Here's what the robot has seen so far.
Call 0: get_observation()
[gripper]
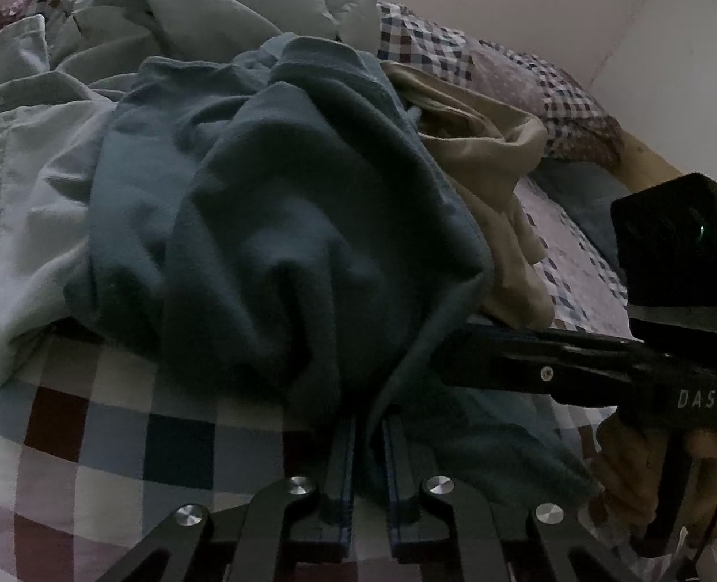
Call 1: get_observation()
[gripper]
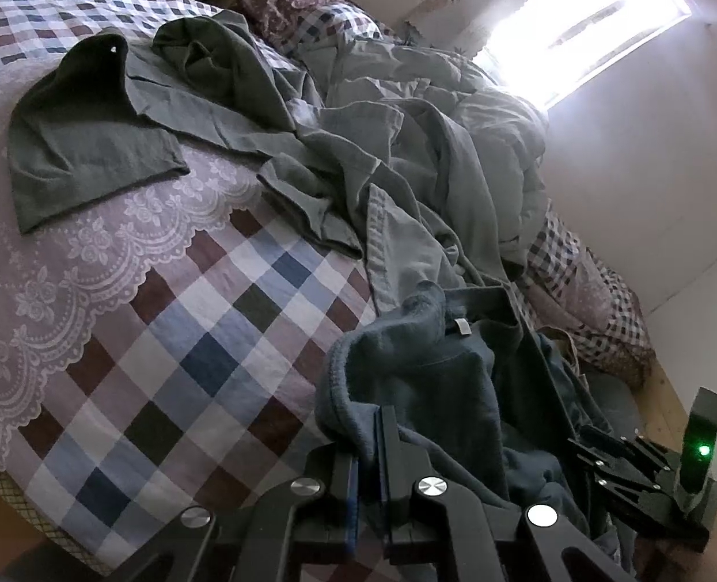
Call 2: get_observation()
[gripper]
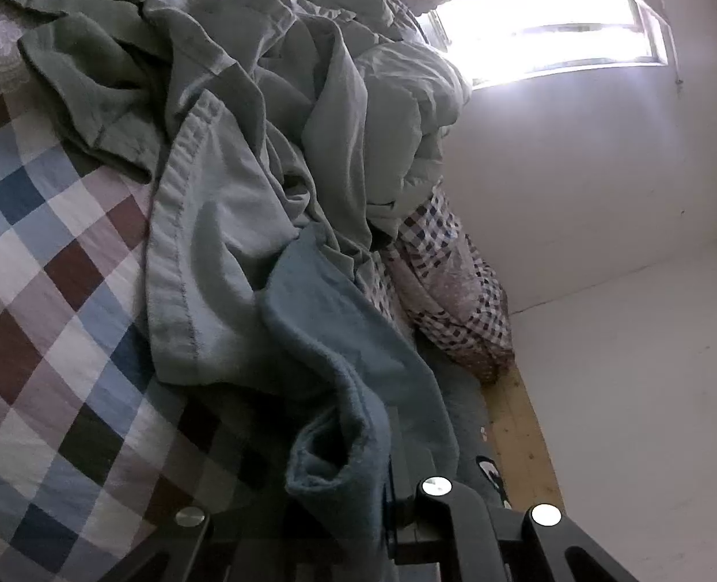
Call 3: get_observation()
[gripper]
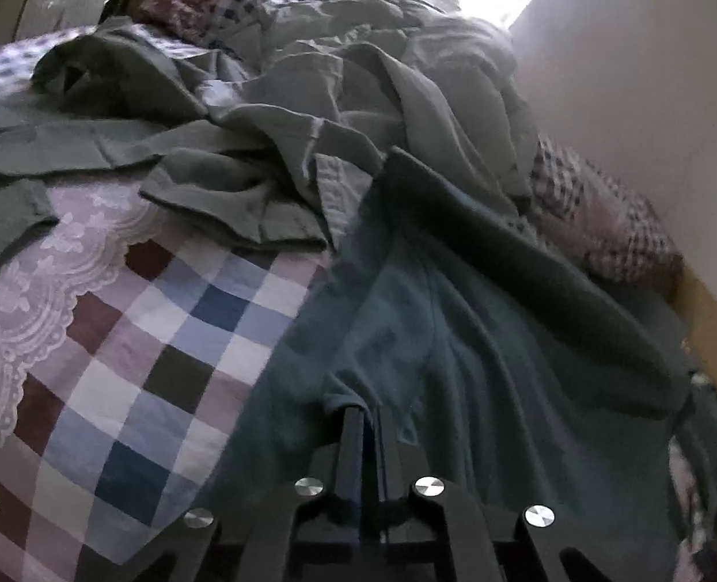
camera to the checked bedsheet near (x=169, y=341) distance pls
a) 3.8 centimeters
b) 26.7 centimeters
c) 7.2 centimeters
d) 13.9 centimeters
d
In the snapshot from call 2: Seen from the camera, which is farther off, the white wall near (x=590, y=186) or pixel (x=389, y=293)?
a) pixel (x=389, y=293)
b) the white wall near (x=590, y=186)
b
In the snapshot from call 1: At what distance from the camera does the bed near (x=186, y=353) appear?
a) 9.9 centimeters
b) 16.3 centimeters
b
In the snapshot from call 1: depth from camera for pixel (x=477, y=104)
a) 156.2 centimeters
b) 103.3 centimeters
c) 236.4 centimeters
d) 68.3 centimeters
d
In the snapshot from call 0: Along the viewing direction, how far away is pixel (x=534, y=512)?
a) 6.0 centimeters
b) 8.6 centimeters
a
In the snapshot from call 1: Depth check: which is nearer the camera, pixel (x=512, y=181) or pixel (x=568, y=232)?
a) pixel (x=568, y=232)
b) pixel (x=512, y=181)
b
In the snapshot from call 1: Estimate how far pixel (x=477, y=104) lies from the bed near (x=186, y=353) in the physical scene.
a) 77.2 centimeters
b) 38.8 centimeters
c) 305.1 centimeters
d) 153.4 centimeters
a
